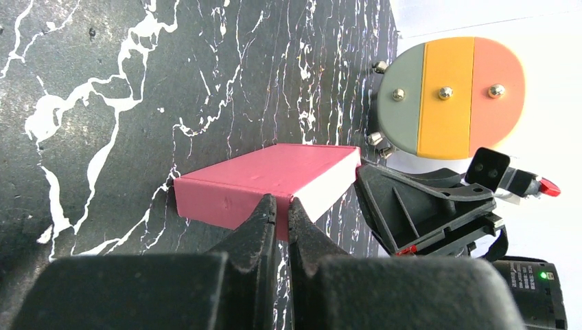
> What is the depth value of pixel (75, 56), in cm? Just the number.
13.0
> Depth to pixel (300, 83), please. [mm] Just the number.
324
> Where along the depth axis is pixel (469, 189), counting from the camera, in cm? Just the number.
26.0
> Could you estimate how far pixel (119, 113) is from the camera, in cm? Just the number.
14.9
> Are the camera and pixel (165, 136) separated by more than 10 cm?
Yep
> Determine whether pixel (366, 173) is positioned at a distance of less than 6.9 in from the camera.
Nope
